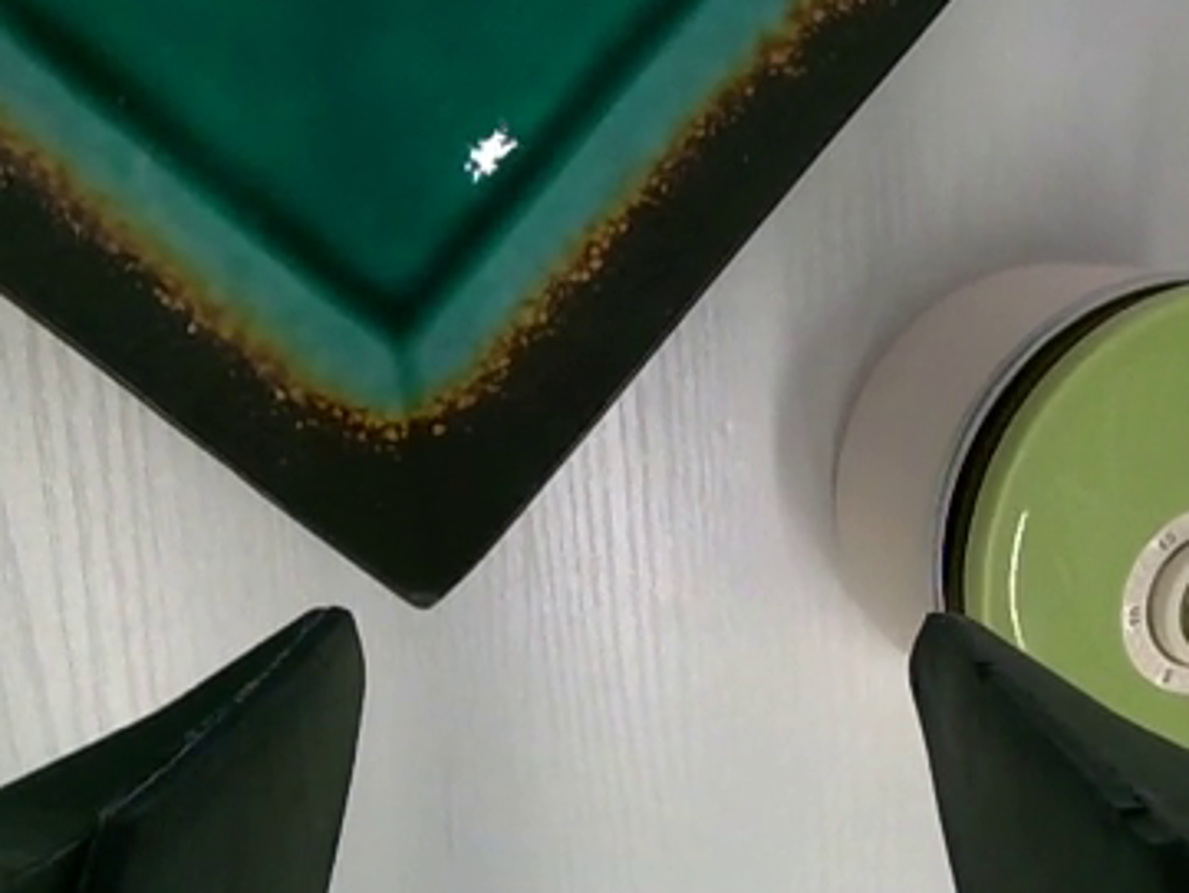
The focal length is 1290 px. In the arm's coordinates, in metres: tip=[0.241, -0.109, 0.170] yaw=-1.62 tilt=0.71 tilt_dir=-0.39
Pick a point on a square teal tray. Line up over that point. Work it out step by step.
Square teal tray: pixel (327, 37)
Going straight down, the gripper lands at: (478, 437)
Error right in the image ~ -0.029 m
Error up in the image ~ 0.084 m
Image right, in the arm's axes = (cos(yaw), sin(yaw)) = (cos(-1.62), sin(-1.62)) = (-0.049, -0.999)
Image up, in the arm's axes = (-sin(yaw), cos(yaw)) = (0.999, -0.049)
Move = error right * image right + error up * image up = -0.029 * (-0.049, -0.999) + 0.084 * (0.999, -0.049) = (0.085, 0.025) m
New position = tip + move = (0.241, -0.109) + (0.085, 0.025) = (0.326, -0.084) m
Distance to move = sqrt(0.085**2 + 0.025**2) = 0.089 m
Lined up before the move (within 0.02 m)? 0.089 >= 0.02, so no
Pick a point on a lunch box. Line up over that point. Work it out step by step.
Lunch box: pixel (904, 439)
Going straight down, the gripper lands at: (478, 437)
Error right in the image ~ 0.096 m
Error up in the image ~ -0.002 m
Image right, in the arm's axes = (cos(yaw), sin(yaw)) = (cos(-1.62), sin(-1.62)) = (-0.049, -0.999)
Image up, in the arm's axes = (-sin(yaw), cos(yaw)) = (0.999, -0.049)
Move = error right * image right + error up * image up = 0.096 * (-0.049, -0.999) + (-0.002) * (0.999, -0.049) = (-0.007, -0.096) m
New position = tip + move = (0.241, -0.109) + (-0.007, -0.096) = (0.234, -0.205) m
Distance to move = sqrt((-0.007)**2 + (-0.096)**2) = 0.096 m
Lined up before the move (within 0.02 m)? 0.096 >= 0.02, so no
